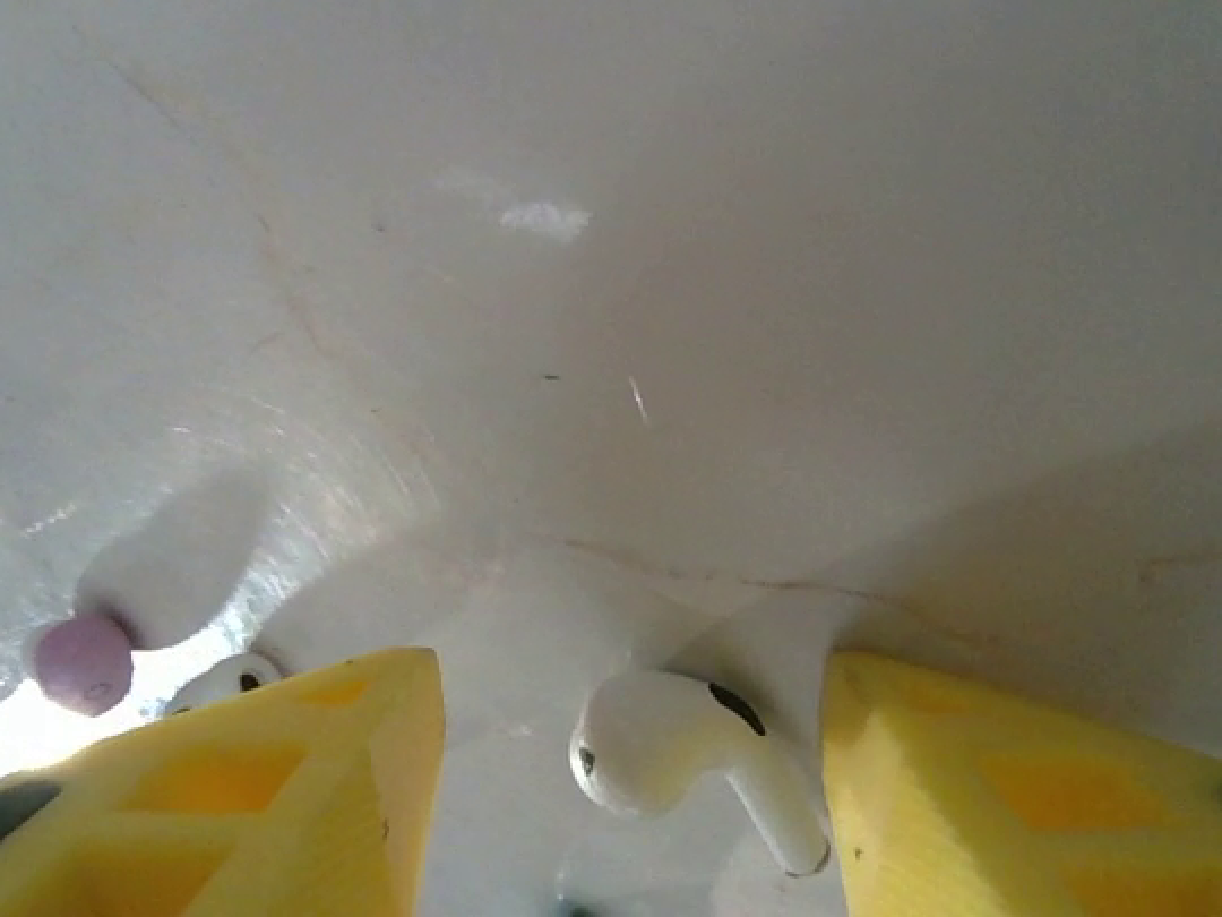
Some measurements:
From where the picture was taken, the pink earbud seen at 82,660 is about 15 cm away.
From where the picture was taken, the white earbud seen at 670,736 is about 9 cm away.
The vector from the white earbud seen at 670,736 to the pink earbud seen at 82,660 has a length of 12 cm.
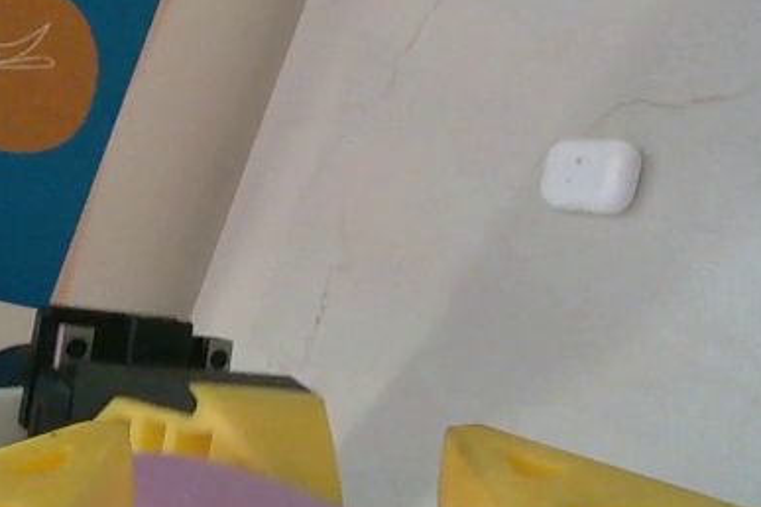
From where the picture was taken, the white closed case seen at 592,177 is about 45 cm away.
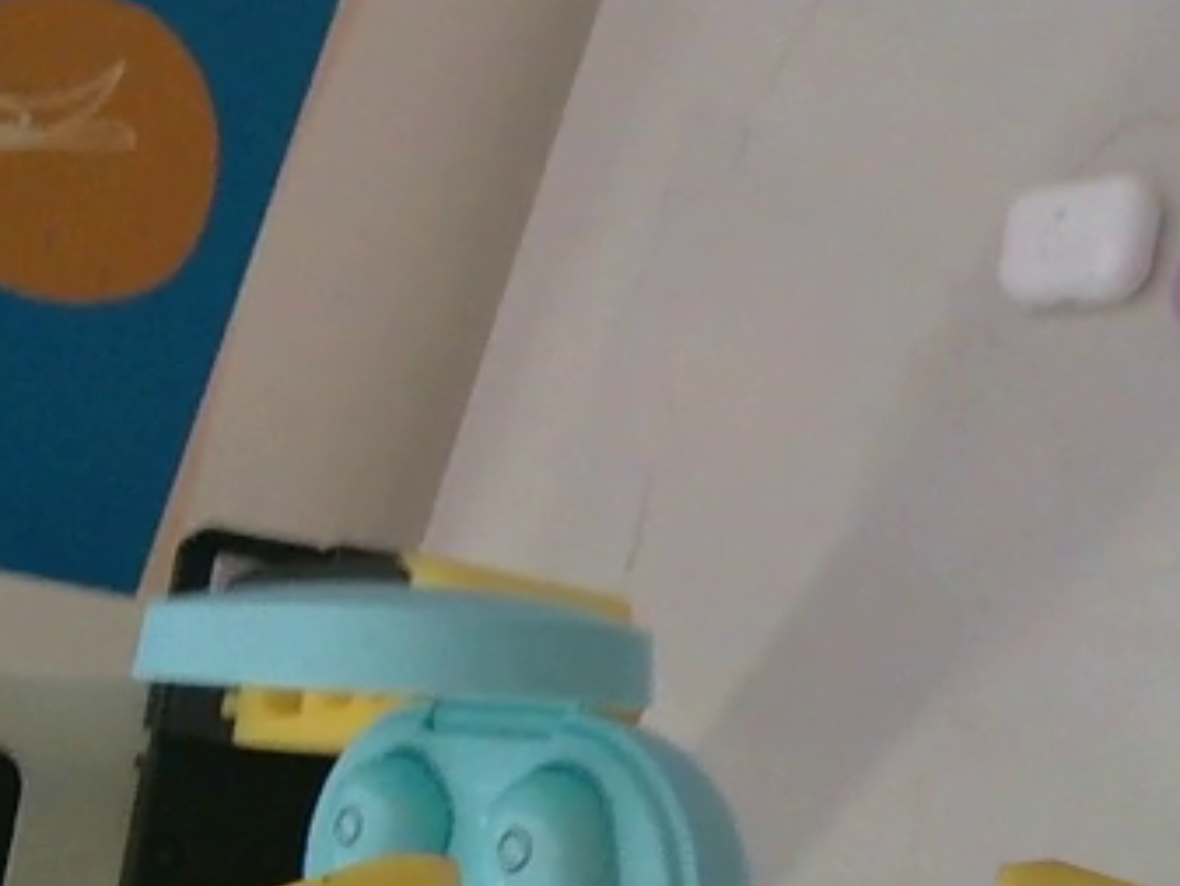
From where the picture was taken, the white case seen at 1080,243 is about 47 cm away.
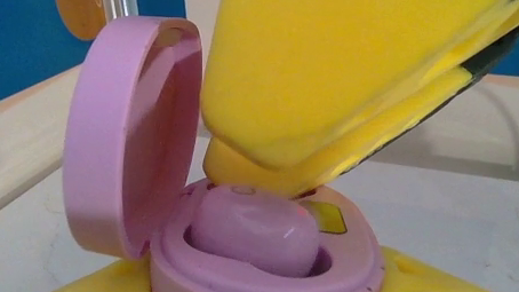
From where the picture was taken, the pink earbud seen at 249,236 is about 7 cm away.
